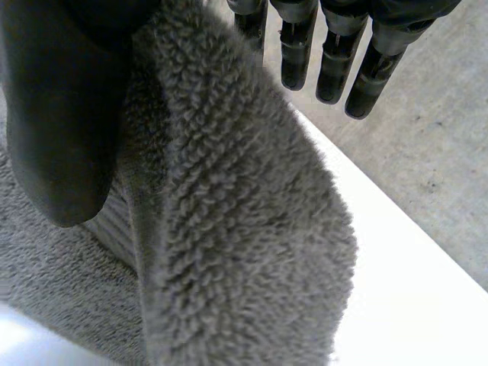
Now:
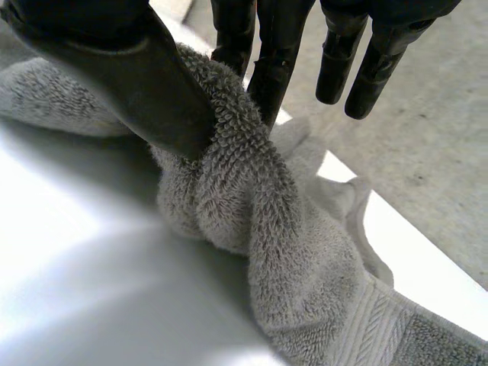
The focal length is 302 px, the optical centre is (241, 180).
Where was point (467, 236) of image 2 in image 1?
[478, 245]
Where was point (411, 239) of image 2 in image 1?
[420, 246]
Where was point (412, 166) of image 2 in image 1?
[426, 173]
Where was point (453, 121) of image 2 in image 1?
[470, 131]
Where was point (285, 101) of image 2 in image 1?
[301, 102]
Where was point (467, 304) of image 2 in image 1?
[472, 313]
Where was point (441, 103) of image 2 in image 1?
[458, 112]
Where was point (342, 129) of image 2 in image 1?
[357, 133]
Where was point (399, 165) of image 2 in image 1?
[413, 172]
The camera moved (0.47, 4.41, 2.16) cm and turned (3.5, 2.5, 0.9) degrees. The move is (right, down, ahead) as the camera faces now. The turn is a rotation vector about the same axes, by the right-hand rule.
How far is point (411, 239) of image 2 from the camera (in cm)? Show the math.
Same point in image 1: (420, 246)
Lens distortion: small
Without the rotation = (420, 246) rotated by (-3.5, -2.5, -0.9) degrees = (406, 261)
Disparity in y = 261 − 239 = 22 px
Pixels from centre = 261 − 180 = 81 px
Depth = (focal length × move down − pixels from centre × move ahead) / disparity = (302 × 4.41 − 81 × 2.16) / 22 = (1331.82 − 174.96) / 22 = 1156.86 / 22 = 52.6 cm
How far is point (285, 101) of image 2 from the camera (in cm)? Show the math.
Same point in image 1: (301, 102)
Lens distortion: small
Without the rotation = (301, 102) rotated by (-3.5, -2.5, -0.9) degrees = (286, 121)
Disparity in y = 121 − 101 = 20 px
Pixels from centre = 121 − 180 = -59 px
Depth = (focal length × move down − pixels from centre × move ahead) / disparity = (302 × 4.41 − (-59) × 2.16) / 20 = (1331.82 − (-127.44)) / 20 = 1459.26 / 20 = 73.0 cm
